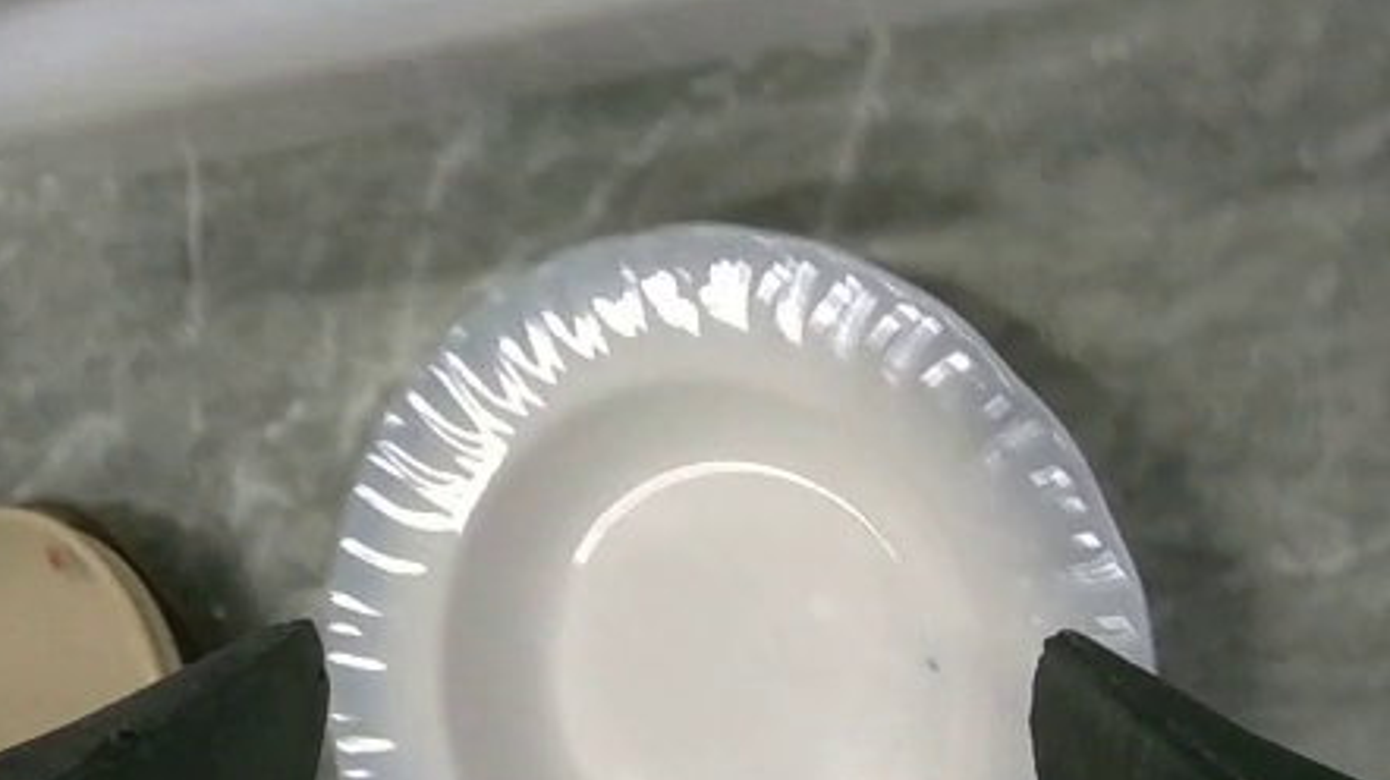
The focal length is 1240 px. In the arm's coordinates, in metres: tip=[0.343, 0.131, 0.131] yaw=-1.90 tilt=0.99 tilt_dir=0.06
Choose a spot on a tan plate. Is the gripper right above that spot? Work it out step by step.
Tan plate: pixel (7, 630)
Going straight down, the gripper lands at: (944, 607)
Offset right in the image: about -0.288 m
Offset up in the image: about -0.018 m
Image right, in the arm's axes = (cos(yaw), sin(yaw)) = (cos(-1.90), sin(-1.90)) = (-0.323, -0.946)
Image up, in the arm's axes = (-sin(yaw), cos(yaw)) = (0.946, -0.323)
Move = offset right * image right + offset up * image up = -0.288 * (-0.323, -0.946) + (-0.018) * (0.946, -0.323) = (0.076, 0.278) m
New position = tip + move = (0.343, 0.131) + (0.076, 0.278) = (0.419, 0.409) m
Distance to move = sqrt(0.076^2 + 0.278^2) = 0.288 m
Lined up (within 0.02 m)? 0.288 >= 0.02, so no
